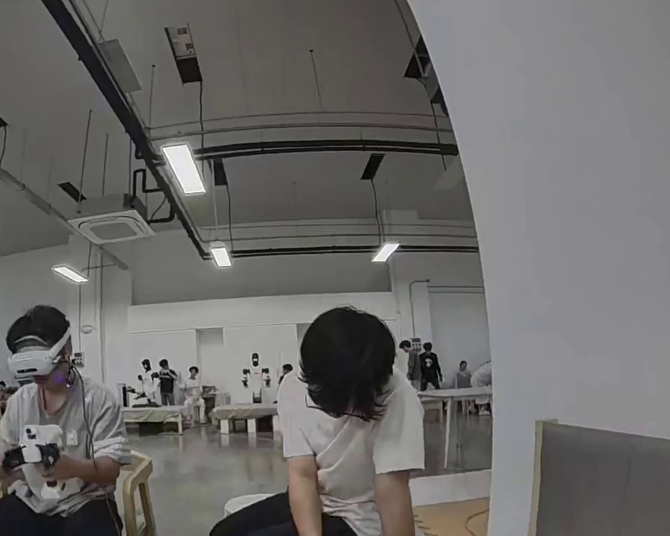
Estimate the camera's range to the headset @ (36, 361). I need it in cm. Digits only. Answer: 95.2
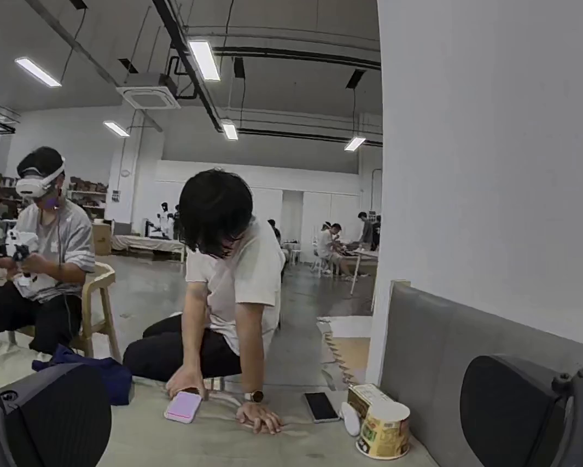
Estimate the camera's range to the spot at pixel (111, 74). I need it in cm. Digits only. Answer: 750.6
